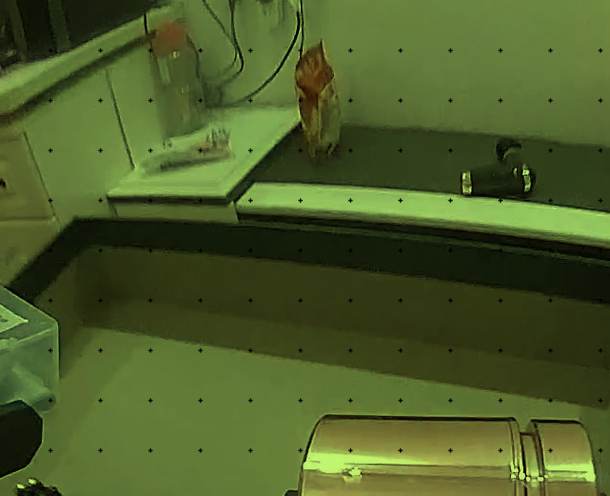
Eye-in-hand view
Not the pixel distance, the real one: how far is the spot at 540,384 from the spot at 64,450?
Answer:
Looks like 8.3 inches.
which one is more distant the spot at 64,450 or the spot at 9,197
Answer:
The spot at 9,197 is farther.
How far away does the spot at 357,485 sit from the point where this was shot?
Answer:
Approximately 3.7 inches.
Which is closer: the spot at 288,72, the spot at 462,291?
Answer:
The spot at 462,291, it seems.
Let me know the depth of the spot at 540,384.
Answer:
Close to 8.7 inches.
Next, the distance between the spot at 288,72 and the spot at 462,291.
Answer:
roughly 45.0 inches
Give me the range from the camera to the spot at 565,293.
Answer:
Roughly 8.3 inches.
